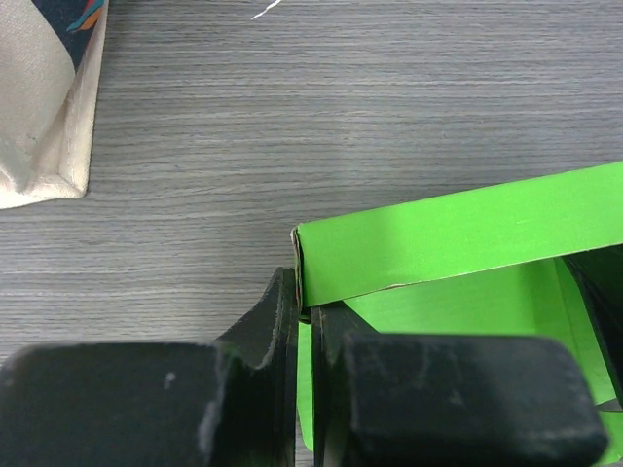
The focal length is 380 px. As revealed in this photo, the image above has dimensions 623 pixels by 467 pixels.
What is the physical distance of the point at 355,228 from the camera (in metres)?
0.107

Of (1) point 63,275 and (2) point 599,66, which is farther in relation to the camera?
(2) point 599,66

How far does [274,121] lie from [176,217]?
0.223 feet

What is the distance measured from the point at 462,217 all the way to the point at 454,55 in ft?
0.443

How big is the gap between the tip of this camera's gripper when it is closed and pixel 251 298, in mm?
44

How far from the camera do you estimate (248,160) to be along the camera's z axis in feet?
0.623

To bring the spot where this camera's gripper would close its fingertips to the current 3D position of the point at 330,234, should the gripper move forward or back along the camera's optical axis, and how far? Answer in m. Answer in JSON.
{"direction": "back", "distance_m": 0.042}

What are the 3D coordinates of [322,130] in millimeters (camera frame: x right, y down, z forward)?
(5, -53, 193)

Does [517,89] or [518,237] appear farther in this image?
[517,89]

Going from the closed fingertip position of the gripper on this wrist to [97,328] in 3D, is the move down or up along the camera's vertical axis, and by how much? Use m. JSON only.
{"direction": "down", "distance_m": 0.025}

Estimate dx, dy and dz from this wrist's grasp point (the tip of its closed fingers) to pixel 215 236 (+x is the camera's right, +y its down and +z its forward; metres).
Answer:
(-0.044, -0.018, 0.036)

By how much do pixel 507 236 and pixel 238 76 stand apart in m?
0.152

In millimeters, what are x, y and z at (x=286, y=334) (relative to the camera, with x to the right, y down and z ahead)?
(-6, 23, 88)

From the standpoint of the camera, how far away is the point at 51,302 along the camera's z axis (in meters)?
0.178

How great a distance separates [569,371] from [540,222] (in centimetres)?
8.2

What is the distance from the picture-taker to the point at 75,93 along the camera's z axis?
0.606 feet

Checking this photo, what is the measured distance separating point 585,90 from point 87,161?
0.259 metres

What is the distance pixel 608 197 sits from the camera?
0.339 ft

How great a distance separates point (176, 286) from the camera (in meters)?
0.182

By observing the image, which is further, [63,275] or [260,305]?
[63,275]

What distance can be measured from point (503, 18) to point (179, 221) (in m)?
0.201

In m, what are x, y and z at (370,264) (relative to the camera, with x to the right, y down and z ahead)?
(0.016, 0.008, 0.104)

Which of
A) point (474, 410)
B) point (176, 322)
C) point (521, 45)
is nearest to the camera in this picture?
point (474, 410)

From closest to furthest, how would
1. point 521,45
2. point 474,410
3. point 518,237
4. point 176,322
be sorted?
point 474,410, point 518,237, point 176,322, point 521,45

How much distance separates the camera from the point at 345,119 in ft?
0.637

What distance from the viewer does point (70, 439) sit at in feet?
0.096

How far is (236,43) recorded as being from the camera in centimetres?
19.6
